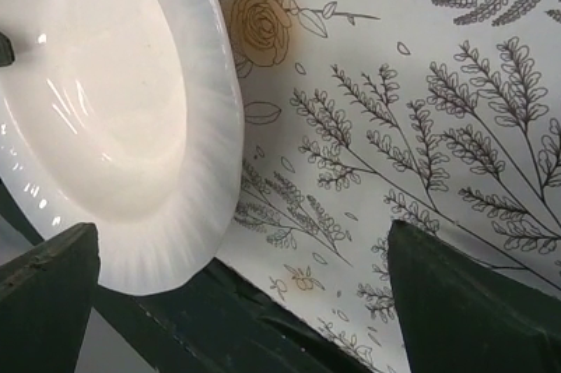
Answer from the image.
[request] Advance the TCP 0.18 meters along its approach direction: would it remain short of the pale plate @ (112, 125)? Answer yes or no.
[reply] No
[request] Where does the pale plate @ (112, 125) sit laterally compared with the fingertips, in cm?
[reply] 6.0 centimeters left, approximately.
